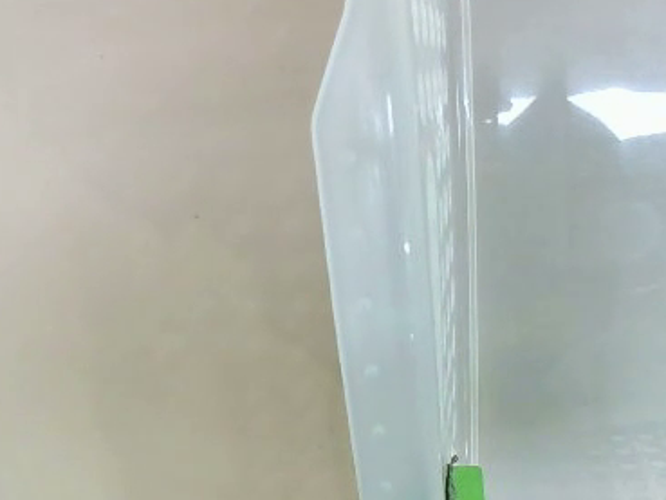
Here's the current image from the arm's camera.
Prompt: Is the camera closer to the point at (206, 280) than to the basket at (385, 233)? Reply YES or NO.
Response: NO

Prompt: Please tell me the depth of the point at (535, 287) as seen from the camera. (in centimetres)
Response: About 17.5 cm from the camera.

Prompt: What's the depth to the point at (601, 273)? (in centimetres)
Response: 17.1 cm from the camera.

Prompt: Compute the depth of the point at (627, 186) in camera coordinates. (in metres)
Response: Depth: 0.163 m.

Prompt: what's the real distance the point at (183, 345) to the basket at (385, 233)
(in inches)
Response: approx 5.1 in

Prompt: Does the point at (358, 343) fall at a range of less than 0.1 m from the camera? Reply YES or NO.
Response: YES

